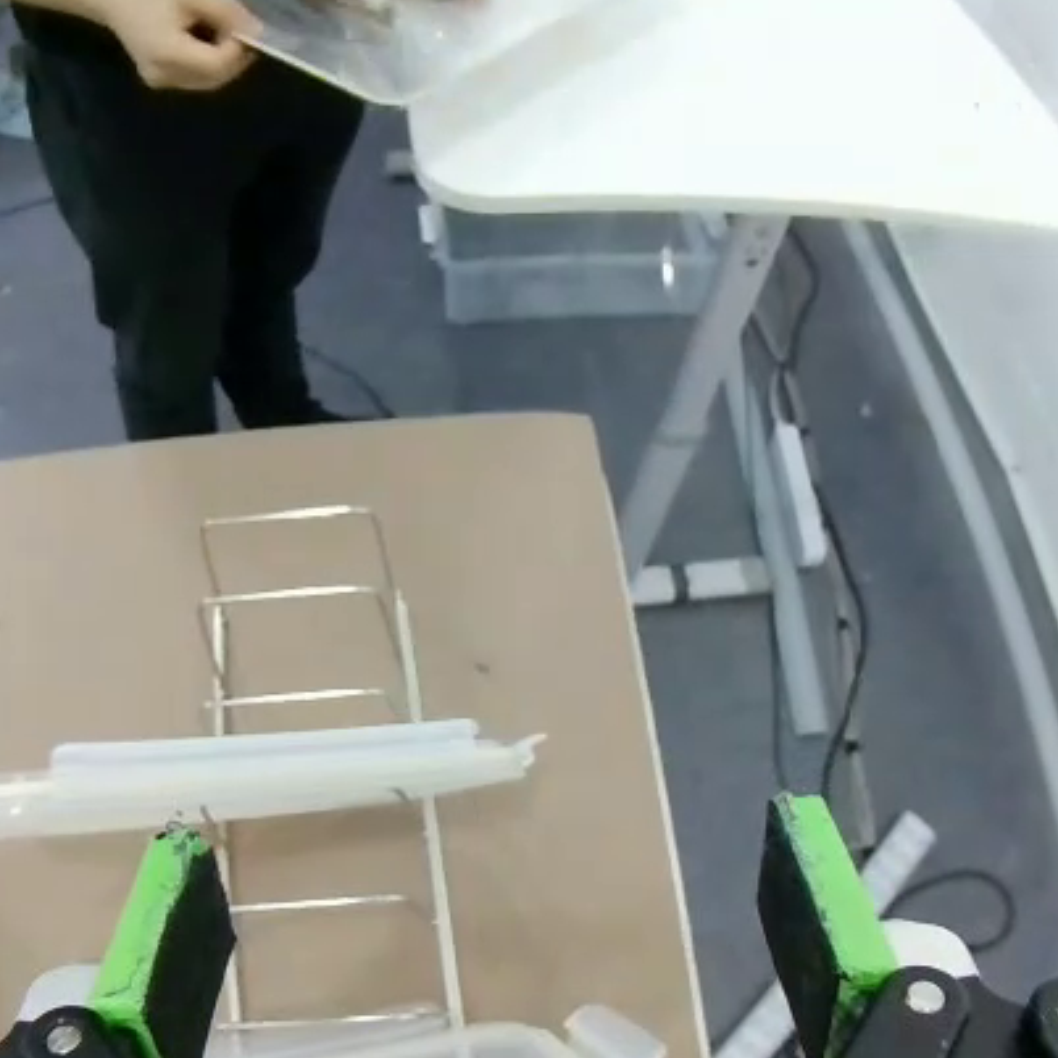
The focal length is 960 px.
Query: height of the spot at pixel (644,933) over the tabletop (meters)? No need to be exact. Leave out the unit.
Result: 0.00
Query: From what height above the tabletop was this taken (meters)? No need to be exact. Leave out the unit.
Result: 0.41
